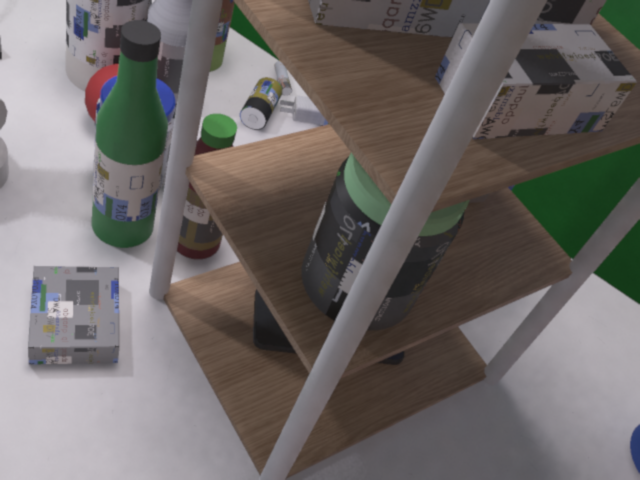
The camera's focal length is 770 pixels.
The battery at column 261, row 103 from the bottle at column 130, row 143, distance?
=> 267mm.
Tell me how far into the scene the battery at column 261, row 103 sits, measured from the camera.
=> 883mm.
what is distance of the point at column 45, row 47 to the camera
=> 899mm.
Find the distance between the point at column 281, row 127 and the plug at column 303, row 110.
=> 33mm.
